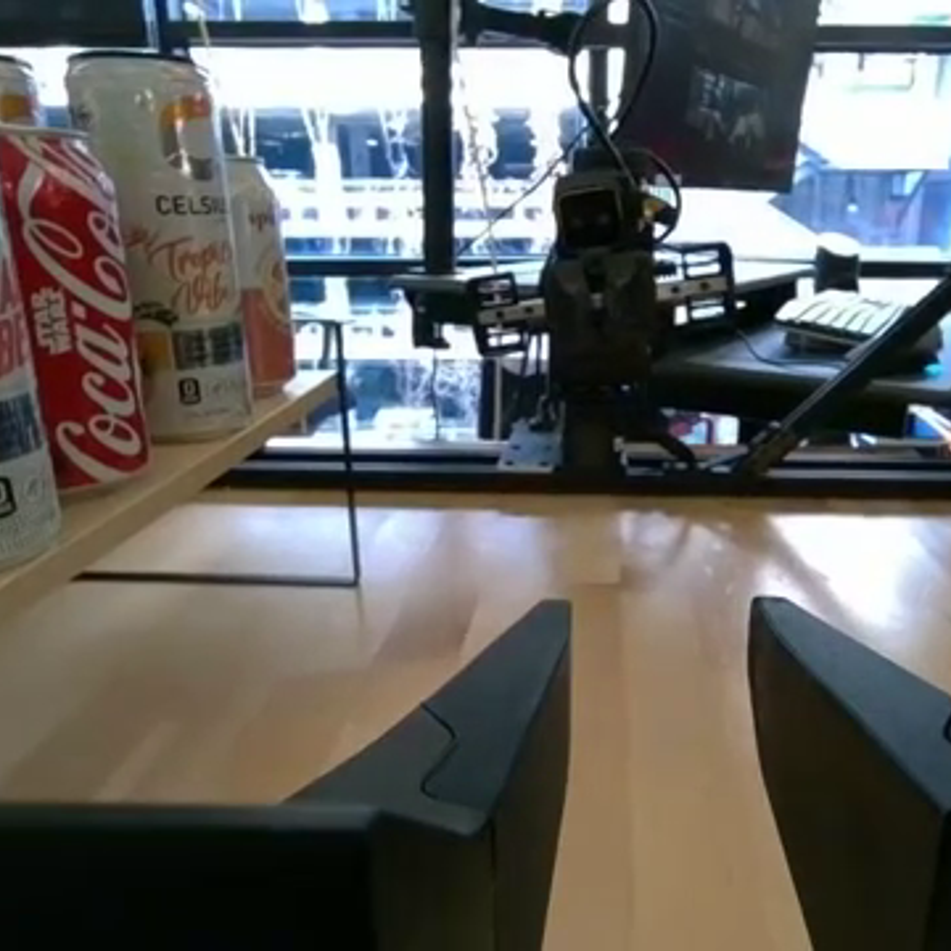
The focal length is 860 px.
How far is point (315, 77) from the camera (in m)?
3.243
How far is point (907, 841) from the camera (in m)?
0.064
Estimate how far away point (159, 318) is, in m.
0.355
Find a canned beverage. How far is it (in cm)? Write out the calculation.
Location: (141, 106)
Edge pixels: (128, 53), (223, 434)
Size in the image = √((223 − 128)² + (434 − 53)²) = 393 px
Real size ≈ 15.5 cm
Distance = focal length × real size / size in the image = 860 × 15.5 / 393 = 33.9 cm
